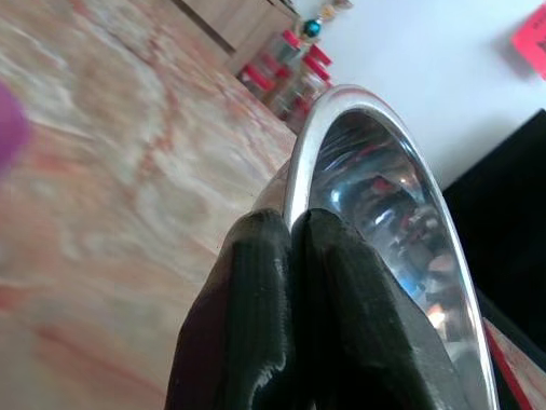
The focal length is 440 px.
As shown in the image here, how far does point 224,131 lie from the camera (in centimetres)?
60.5

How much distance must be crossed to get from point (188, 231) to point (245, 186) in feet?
0.559

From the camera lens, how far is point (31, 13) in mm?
446

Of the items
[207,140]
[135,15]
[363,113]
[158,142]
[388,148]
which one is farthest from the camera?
[135,15]

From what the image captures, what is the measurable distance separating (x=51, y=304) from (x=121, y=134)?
0.214 m

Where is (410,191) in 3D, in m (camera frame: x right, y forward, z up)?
(0.063, 0.203, 0.006)

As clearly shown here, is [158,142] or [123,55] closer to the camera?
[158,142]

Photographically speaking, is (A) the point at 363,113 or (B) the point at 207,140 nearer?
(A) the point at 363,113

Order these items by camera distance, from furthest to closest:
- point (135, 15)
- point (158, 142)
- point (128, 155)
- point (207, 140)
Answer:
point (135, 15), point (207, 140), point (158, 142), point (128, 155)

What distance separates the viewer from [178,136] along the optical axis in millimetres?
477

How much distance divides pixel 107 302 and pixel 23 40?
0.966 feet

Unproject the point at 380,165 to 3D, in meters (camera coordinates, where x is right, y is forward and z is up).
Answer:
(0.046, 0.191, 0.017)

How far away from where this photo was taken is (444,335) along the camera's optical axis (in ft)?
0.662

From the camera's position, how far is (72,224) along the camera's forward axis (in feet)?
0.853

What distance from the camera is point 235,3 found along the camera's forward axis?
105.6 centimetres

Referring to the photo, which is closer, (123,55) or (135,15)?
(123,55)

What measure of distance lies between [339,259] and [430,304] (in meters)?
0.152

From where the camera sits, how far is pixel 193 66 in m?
0.739

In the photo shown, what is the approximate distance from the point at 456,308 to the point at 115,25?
1.923 ft

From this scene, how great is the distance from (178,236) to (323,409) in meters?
0.277

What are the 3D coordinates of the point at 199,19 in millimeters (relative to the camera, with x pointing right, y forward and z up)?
(-185, 1079, 463)

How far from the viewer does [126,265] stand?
0.875 ft

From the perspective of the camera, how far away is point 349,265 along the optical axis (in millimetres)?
70
